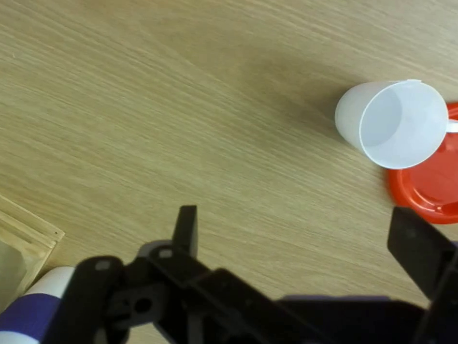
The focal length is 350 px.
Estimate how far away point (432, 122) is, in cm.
31.1
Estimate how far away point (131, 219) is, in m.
0.415
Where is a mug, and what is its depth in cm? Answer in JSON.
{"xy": [418, 126], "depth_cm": 33.4}
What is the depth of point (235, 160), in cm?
39.4
